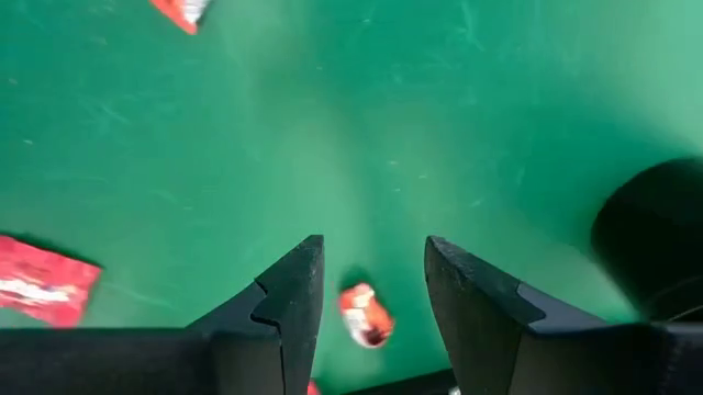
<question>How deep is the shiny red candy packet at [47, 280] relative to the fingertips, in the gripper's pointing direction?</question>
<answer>12.7 cm.</answer>
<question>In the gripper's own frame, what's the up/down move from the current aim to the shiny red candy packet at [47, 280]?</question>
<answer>Down: 9.5 cm.</answer>
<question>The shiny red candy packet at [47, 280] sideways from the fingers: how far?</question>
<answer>Left: 23.6 cm.</answer>
